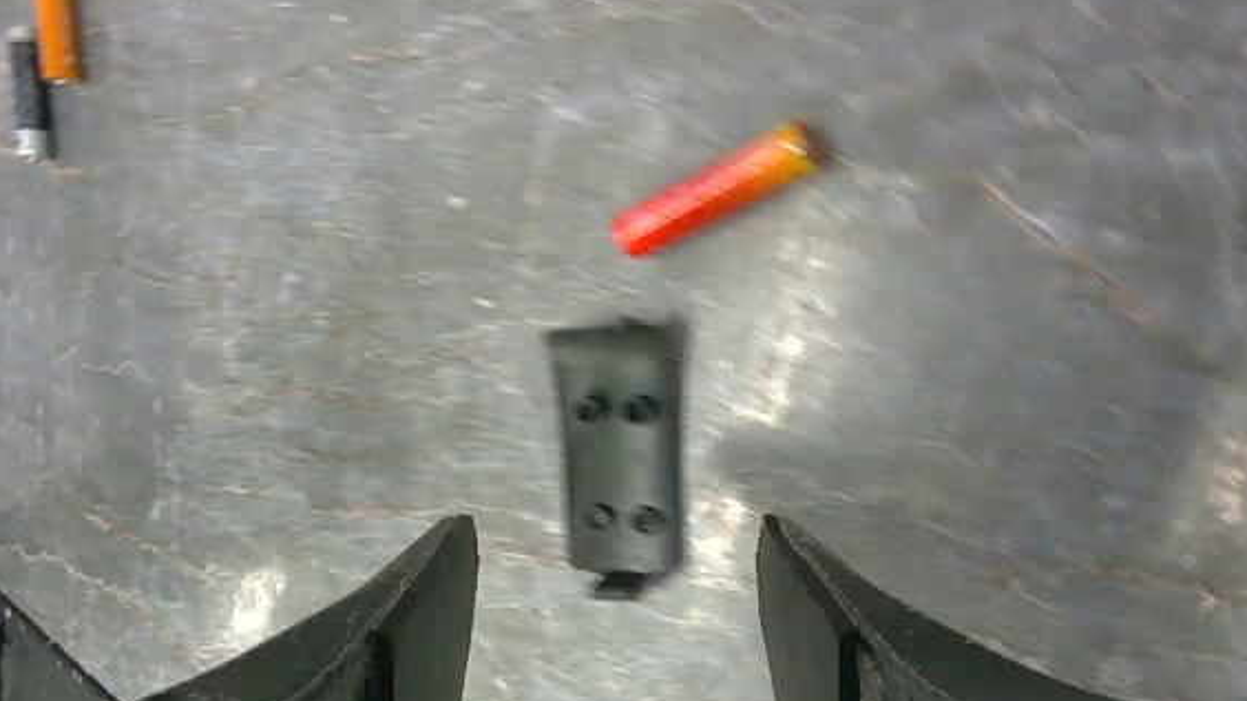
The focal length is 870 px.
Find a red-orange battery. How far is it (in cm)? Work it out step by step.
Location: (786, 153)
Opposite edges: (614, 239), (814, 140)
Apparent size = √((814 - 614)² + (239 - 140)²) = 223 px
Physical size ≈ 4.4 cm
Distance = focal length × physical size / apparent size = 870 × 4.4 / 223 = 17.2 cm
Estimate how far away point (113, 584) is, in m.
0.312
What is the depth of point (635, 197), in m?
0.187
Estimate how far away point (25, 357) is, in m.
0.325
